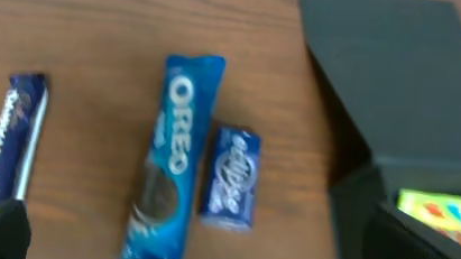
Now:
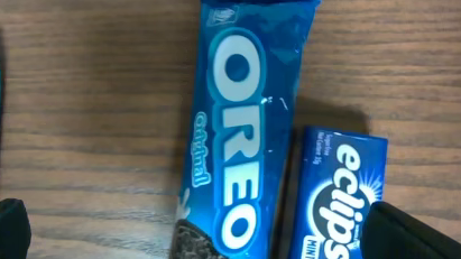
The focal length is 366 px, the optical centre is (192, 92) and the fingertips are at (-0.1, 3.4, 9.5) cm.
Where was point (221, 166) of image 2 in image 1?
[170, 135]
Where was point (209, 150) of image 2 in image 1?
[164, 128]
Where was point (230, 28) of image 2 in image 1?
[180, 74]
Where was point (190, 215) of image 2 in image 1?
[152, 160]
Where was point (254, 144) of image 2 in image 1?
[188, 125]
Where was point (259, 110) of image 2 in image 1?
[191, 109]
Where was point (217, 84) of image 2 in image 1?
[171, 98]
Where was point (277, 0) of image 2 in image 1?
[204, 64]
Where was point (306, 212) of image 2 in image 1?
[217, 170]
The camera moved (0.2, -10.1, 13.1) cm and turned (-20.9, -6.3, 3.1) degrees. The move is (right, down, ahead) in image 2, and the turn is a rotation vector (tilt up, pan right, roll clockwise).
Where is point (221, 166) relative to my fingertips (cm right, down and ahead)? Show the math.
Match in image 1: (170, 135)
Lens distortion: small
Without the rotation = (170, 135) rotated by (20.9, 6.3, -3.1) degrees = (209, -1)
Parallax in y = -1 - 166 = -167 px
Pixels from centre = -1 - 92 = -93 px
Depth = (focal length · move down - pixels from centre · move ahead) / parallax = (366 · (-10.1) - (-93) · 13.1) / (-167) = (-3696.6 - (-1218.3)) / (-167) = -2478.3 / (-167) = 14.8 cm
Right of the camera = (x - centre x) · depth / focal length = (221 - 192) · 14.8 / 366 = 1.2 cm
Down from the camera = (y - centre y) · depth / focal length = (166 - 92) · 14.8 / 366 = 3.0 cm
Offset = (right, down, depth) - fingertips = (1.2, 3.0, 14.8) - (-0.1, 3.4, 9.5) = (1.3, -0.4, 5.3) cm
Is that point where the fingertips would close? no
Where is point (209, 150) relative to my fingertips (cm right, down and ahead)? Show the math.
Match in image 1: (164, 128)
Lens distortion: small
Without the rotation = (164, 128) rotated by (20.9, 6.3, -3.1) degrees = (203, -8)
Parallax in y = -8 - 150 = -158 px
Pixels from centre = -8 - 92 = -100 px
Depth = (focal length · move down - pixels from centre · move ahead) / parallax = (366 · (-10.1) - (-100) · 13.1) / (-158) = (-3696.6 - (-1310)) / (-158) = -2386.6 / (-158) = 15.1 cm
Right of the camera = (x - centre x) · depth / focal length = (209 - 192) · 15.1 / 366 = 0.7 cm
Down from the camera = (y - centre y) · depth / focal length = (150 - 92) · 15.1 / 366 = 2.4 cm
Offset = (right, down, depth) - fingertips = (0.7, 2.4, 15.1) - (-0.1, 3.4, 9.5) = (0.8, -1.0, 5.6) cm
Is that point where the fingertips would close? no
